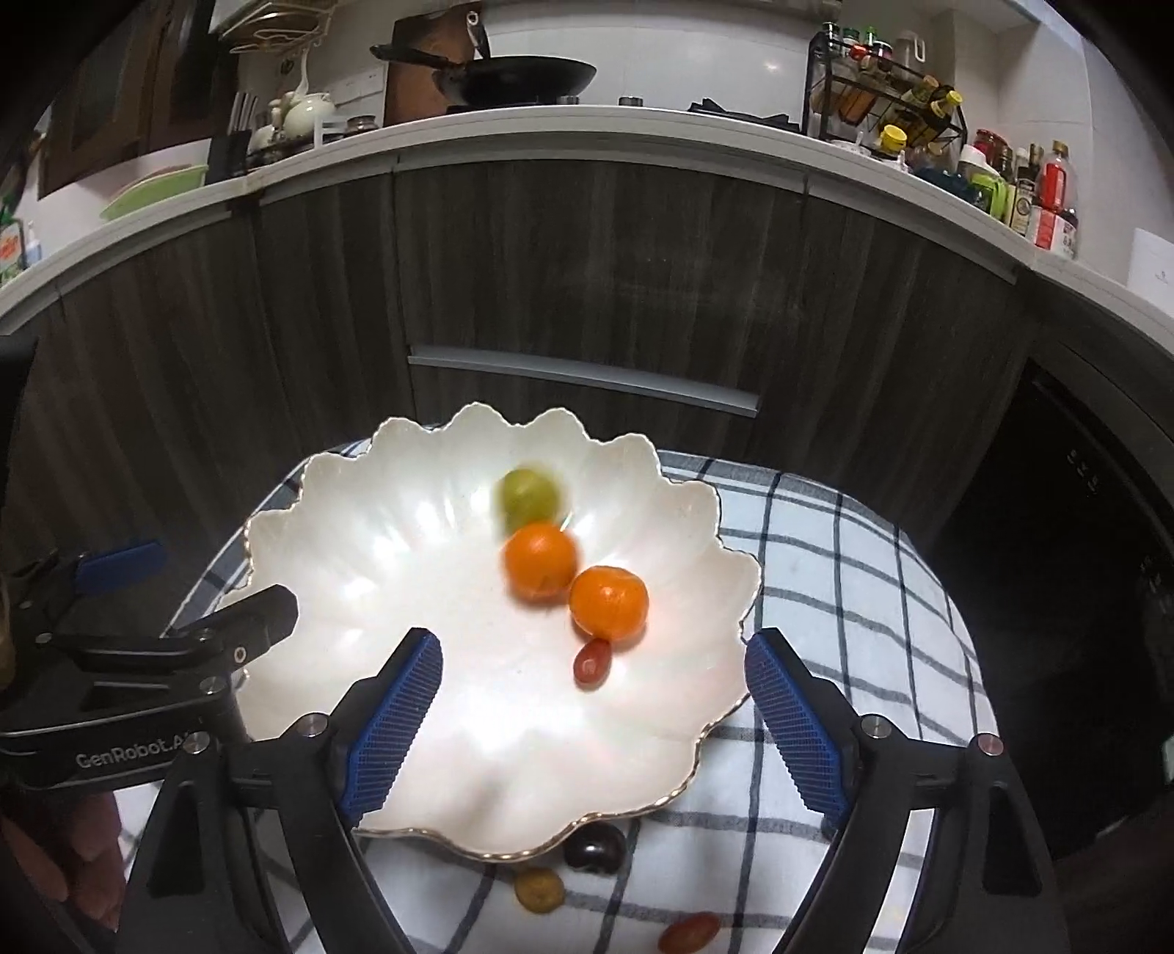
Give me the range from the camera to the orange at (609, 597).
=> 23 centimetres
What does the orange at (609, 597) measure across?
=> 4 centimetres
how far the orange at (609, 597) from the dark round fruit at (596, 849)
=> 13 centimetres
